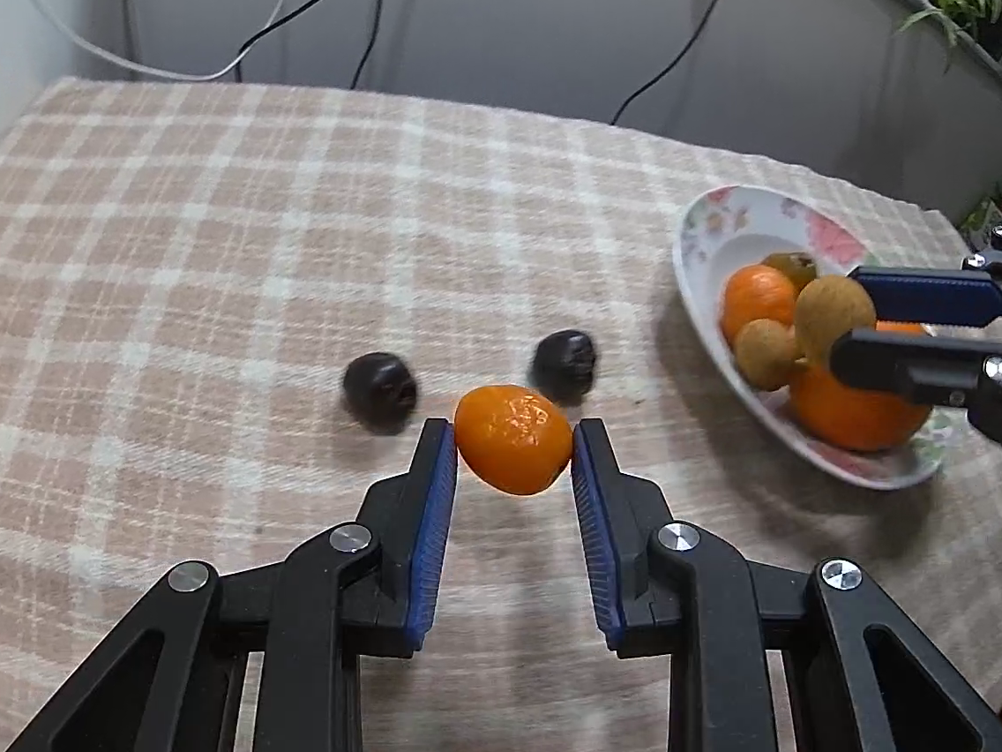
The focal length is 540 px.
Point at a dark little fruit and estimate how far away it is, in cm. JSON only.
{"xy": [380, 387], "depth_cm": 16.3}
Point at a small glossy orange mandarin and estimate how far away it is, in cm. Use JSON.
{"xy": [512, 435], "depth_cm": 11.3}
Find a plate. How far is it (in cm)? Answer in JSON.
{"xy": [728, 229], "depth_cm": 26.1}
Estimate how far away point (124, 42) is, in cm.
35.6
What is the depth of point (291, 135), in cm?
25.8
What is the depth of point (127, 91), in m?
0.253
